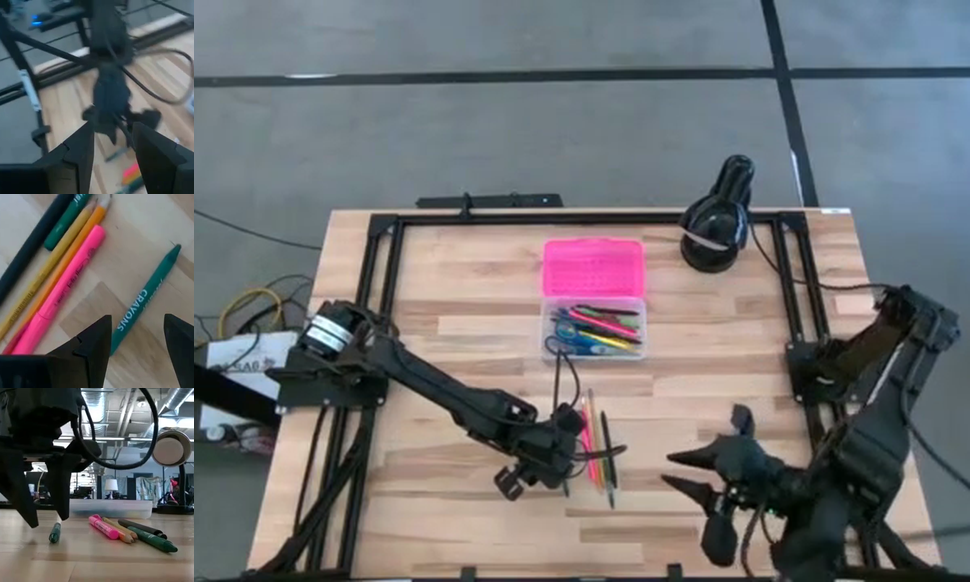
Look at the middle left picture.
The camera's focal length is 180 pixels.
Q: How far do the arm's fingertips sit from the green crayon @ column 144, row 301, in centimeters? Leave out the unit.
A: 1.5
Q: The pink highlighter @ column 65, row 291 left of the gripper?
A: Yep.
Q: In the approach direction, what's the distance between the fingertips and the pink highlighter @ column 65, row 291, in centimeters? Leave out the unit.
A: 2.2
